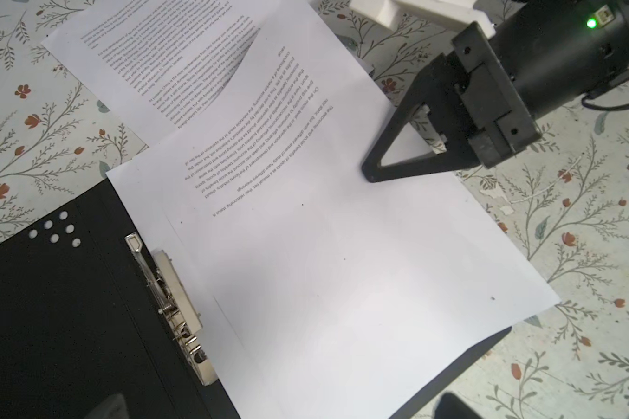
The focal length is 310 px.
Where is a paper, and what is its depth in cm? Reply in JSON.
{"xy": [349, 280], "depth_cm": 26.4}
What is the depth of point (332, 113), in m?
0.287
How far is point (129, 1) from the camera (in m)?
0.364
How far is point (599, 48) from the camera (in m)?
0.153
